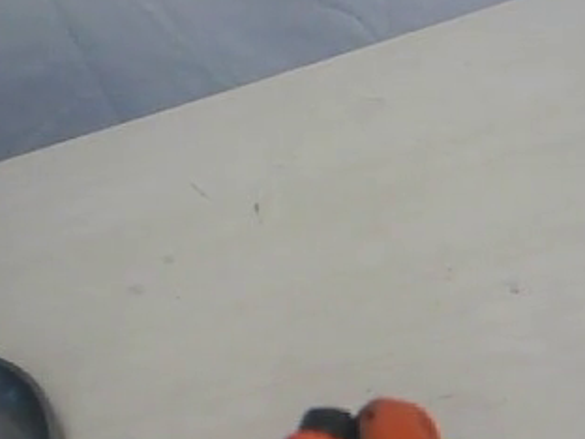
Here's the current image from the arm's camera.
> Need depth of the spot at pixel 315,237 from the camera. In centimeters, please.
48.7 centimeters
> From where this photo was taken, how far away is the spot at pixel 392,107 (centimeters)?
57.5 centimeters
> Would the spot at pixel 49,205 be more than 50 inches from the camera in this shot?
no
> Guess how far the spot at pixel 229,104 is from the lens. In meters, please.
0.663 meters
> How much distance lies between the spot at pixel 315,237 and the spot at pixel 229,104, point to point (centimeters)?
20.6 centimeters
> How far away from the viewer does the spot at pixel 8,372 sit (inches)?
18.0 inches
